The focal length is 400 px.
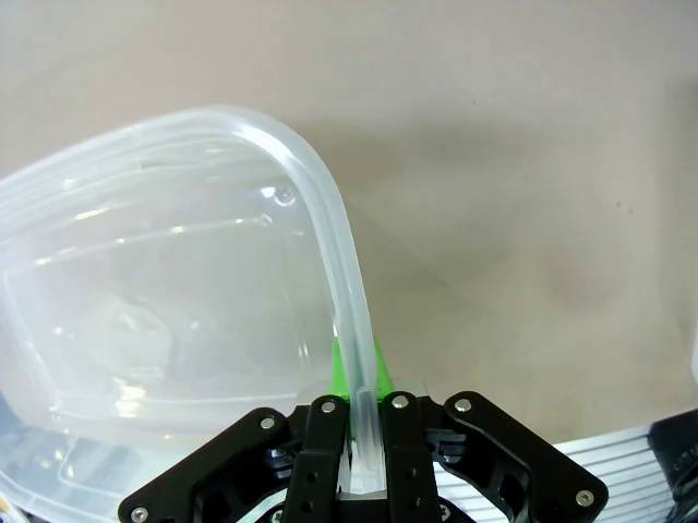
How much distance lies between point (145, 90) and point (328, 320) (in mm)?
163

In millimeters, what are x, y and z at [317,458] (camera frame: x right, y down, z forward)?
(-8, 45, 87)

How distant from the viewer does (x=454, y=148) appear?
0.17m

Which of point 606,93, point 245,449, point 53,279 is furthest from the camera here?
point 53,279

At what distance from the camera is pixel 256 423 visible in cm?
10.0

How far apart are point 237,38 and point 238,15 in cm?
1.3

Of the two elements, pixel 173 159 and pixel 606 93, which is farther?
pixel 173 159

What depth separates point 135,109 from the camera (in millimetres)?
188

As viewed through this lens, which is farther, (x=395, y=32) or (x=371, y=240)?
(x=371, y=240)

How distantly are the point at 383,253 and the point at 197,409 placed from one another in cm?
16.4

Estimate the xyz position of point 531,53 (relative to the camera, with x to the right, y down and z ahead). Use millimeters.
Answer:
(82, -97, 146)

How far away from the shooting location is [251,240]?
19.4cm

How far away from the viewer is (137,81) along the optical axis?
182 millimetres

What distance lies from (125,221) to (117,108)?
2.68 inches

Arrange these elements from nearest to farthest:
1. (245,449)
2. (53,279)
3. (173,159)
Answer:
(245,449) < (173,159) < (53,279)

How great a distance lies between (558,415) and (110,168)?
30.5 centimetres

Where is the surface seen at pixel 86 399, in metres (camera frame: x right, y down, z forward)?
(-0.217, 0.107, 0.264)

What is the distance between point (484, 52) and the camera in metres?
0.15

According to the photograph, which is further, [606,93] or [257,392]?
[257,392]

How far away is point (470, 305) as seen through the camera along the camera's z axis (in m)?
0.19

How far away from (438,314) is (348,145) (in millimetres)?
95

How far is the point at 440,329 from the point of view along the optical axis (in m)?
0.20

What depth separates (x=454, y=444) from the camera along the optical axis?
0.328ft
